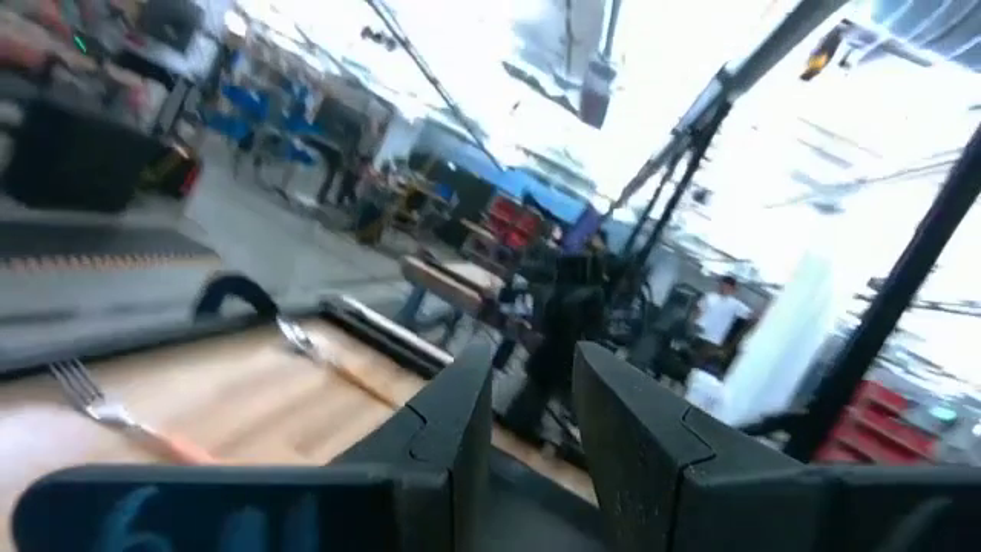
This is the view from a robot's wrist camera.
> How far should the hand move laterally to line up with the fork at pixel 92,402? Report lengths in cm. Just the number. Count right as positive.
-32.2
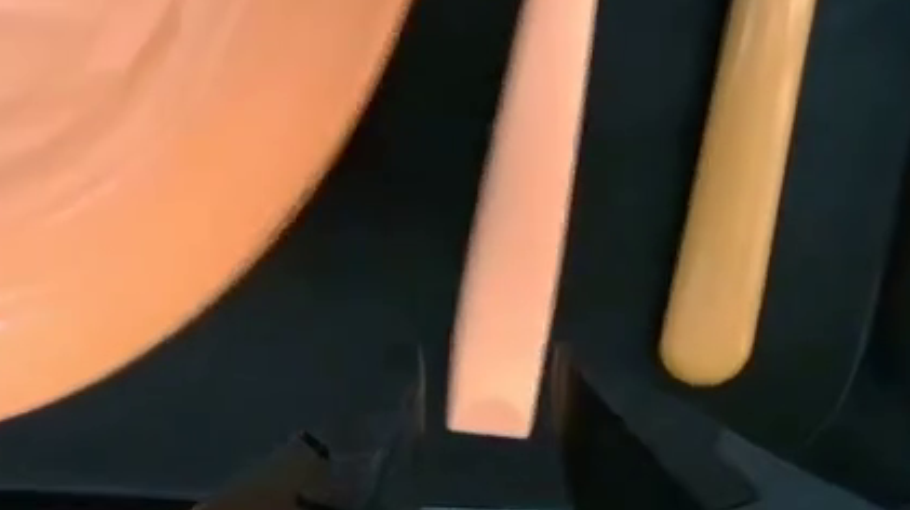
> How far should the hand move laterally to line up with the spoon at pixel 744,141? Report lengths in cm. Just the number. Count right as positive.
+5.0
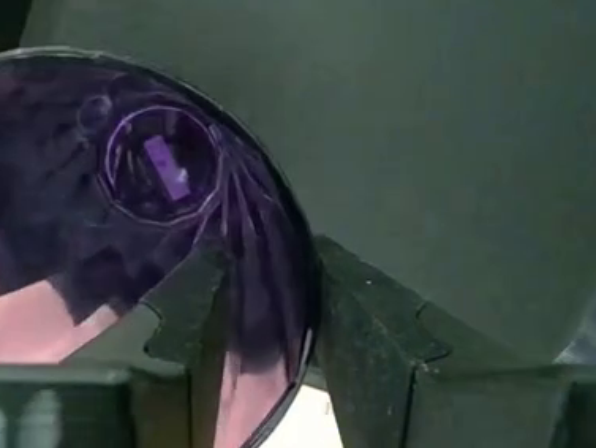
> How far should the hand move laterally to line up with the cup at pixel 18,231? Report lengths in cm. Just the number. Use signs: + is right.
-6.1
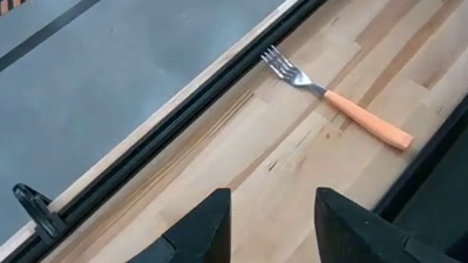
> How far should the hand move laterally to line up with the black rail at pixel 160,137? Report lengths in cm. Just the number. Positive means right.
-10.6
